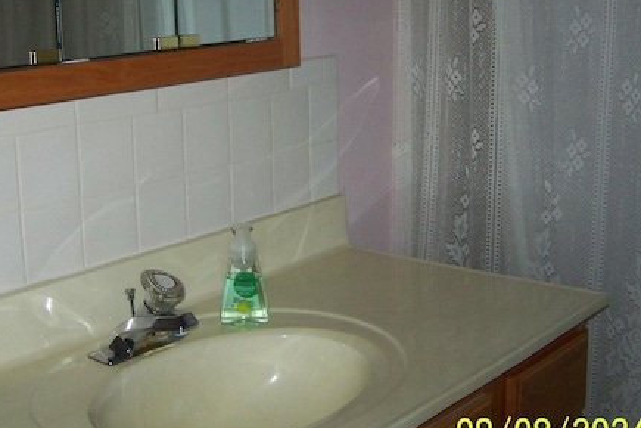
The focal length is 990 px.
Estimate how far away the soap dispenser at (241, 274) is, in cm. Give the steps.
Endpoints: (241, 224), (244, 323)
Actual span ~ 15.1 cm
Span in the image = sqrt((244 - 241)**2 + (323 - 224)**2) = 99 px
Distance = focal length * actual span / span in the image = 990 * 15.1 / 99 = 151.0 cm
